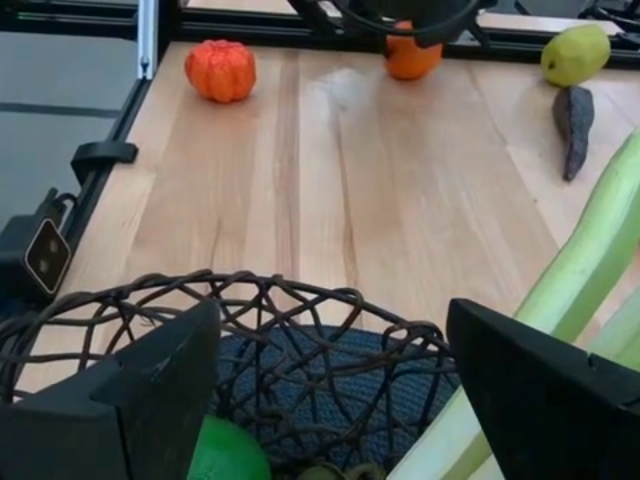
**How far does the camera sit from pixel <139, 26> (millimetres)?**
511 mm

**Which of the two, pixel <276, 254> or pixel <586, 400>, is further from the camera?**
pixel <276, 254>

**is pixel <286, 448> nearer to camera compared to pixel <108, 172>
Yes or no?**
yes

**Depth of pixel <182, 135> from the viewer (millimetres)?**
448 mm

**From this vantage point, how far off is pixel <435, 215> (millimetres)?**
407 mm

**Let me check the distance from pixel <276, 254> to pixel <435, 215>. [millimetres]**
155 mm

